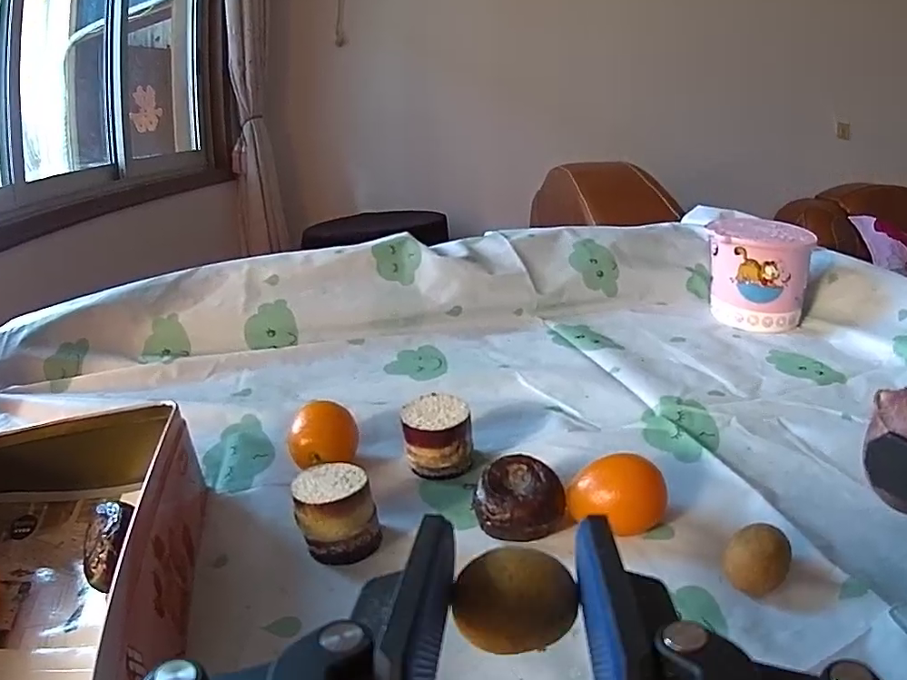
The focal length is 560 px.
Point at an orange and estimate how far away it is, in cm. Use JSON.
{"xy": [622, 489], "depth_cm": 21.0}
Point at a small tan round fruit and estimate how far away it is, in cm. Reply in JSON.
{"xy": [758, 550], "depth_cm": 17.8}
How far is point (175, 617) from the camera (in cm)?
15.9
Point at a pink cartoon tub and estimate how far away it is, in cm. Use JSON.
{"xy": [758, 260], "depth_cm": 41.5}
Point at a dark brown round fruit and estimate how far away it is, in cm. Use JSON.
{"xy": [517, 600], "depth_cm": 10.5}
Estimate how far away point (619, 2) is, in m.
2.040
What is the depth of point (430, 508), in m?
0.238
